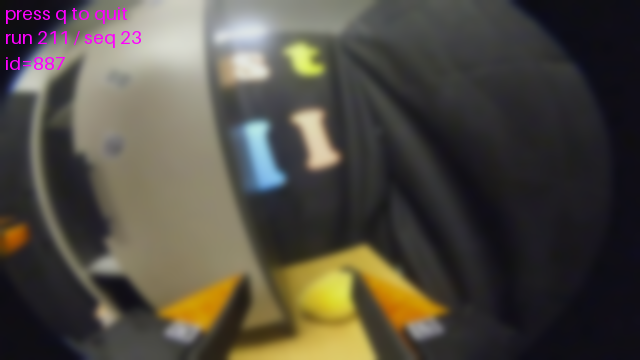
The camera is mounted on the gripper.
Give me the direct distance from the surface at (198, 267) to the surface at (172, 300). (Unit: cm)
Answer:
13.1 cm
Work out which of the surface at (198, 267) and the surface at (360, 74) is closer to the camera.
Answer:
The surface at (198, 267)
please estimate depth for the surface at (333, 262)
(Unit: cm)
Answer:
78.5 cm
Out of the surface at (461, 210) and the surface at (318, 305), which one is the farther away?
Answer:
The surface at (461, 210)
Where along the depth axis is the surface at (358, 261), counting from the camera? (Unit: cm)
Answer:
75.9 cm
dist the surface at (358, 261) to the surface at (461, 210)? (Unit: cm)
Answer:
46.5 cm
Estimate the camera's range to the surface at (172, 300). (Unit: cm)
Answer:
25.6 cm
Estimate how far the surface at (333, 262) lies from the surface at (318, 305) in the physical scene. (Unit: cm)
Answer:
34.0 cm
